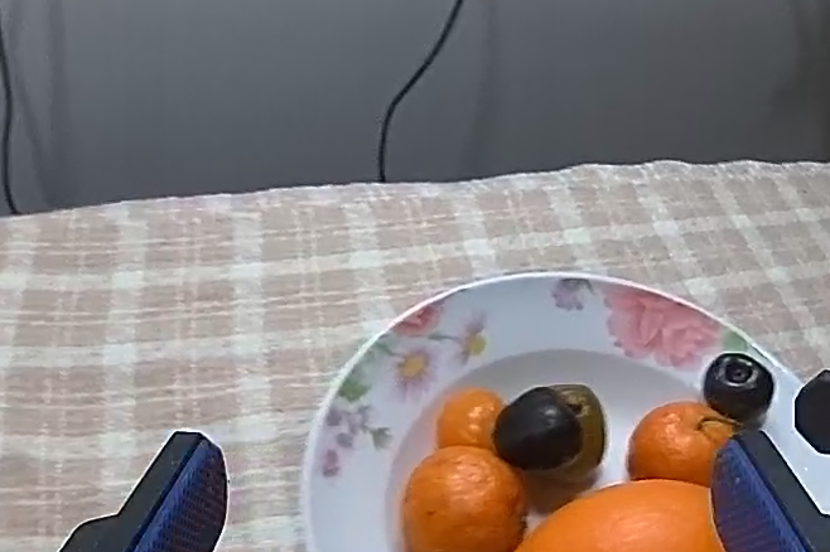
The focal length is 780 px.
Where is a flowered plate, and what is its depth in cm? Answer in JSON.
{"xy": [508, 334], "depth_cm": 26.6}
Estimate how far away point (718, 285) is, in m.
0.341
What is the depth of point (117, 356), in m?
0.258
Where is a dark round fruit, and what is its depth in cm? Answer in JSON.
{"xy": [536, 431], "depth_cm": 21.1}
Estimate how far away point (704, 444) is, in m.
0.227
